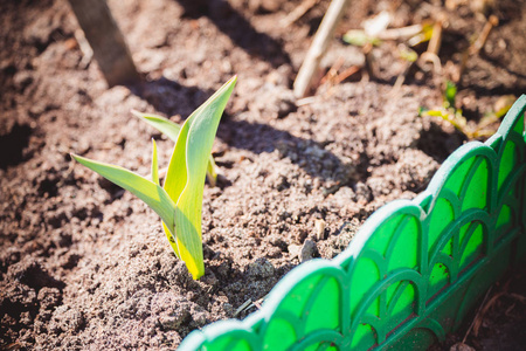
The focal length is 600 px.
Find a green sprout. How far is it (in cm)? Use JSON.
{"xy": [177, 178], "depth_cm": 42.9}
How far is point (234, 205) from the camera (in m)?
0.497
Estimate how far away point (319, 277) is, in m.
0.345
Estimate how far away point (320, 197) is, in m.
0.504
